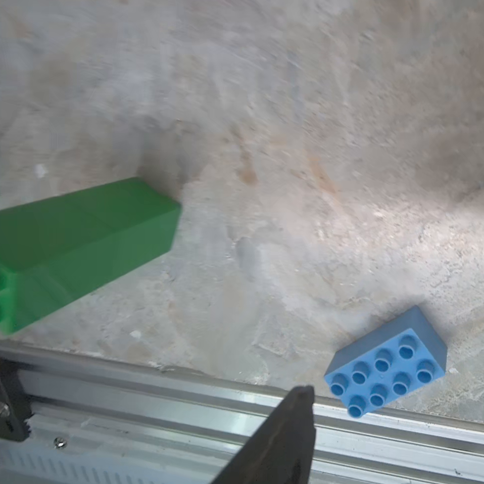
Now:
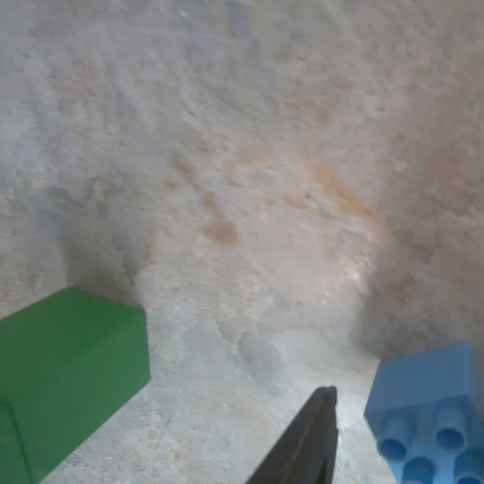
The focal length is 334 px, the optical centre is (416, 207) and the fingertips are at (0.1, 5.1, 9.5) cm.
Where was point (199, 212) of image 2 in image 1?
[237, 160]
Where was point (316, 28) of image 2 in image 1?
[331, 93]
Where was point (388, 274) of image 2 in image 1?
[336, 228]
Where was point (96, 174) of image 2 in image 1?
[180, 119]
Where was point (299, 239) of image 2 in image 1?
[291, 193]
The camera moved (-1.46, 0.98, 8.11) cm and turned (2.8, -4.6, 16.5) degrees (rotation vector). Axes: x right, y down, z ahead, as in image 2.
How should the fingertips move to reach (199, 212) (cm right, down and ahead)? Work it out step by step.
Same point in image 1: (237, 160)
Lens distortion: small
Corrected for the turn = (237, 160) rotated by (-2.8, 4.6, -16.5) degrees = (267, 225)
Parallax in x = 267 − 199 = 68 px
Pixels from centre = 267 − 416 = -149 px
Depth = (focal length × move right − pixels from centre × move ahead) ÷ parallax = (334 × (-1.46) − (-149) × 8.11) ÷ 68 = (-487.64 − (-1208.39)) ÷ 68 = 720.75 ÷ 68 = 10.6 cm
Right of the camera = (x − centre x) × depth ÷ focal length = (199 − 416) × 10.6 ÷ 334 = -6.9 cm
Down from the camera = (y − centre y) × depth ÷ focal length = (212 − 207) × 10.6 ÷ 334 = 0.2 cm
From the fingertips = (right, down, depth) − fingertips = (-6.9, 0.2, 10.6) − (0.1, 5.1, 9.5) = (-7.0, -4.9, 1.1) cm
Would the fingertips close on that exact spot? no
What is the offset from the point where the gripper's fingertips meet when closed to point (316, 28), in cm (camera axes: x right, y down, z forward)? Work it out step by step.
Same point in image 1: (331, 93)
Lens distortion: small
Corrected for the turn = (331, 93) rotated by (-2.8, 4.6, -16.5) degrees = (334, 137)
Parallax in y = 137 − 28 = 109 px
Pixels from centre = 137 − 207 = -70 px
Depth = (focal length × move down − pixels from centre × move ahead) ÷ parallax = (334 × 0.98 − (-70) × 8.11) ÷ 109 = (327.32 − (-567.7)) ÷ 109 = 895.02 ÷ 109 = 8.2 cm
Right of the camera ≈ -2.4 cm
Down from the camera ≈ -4.1 cm
From the fingertips = (right, down, depth) − fingertips = (-2.4, -4.1, 8.2) − (0.1, 5.1, 9.5) = (-2.5, -9.2, -1.3) cm
Would the fingertips close on that exact spot? no
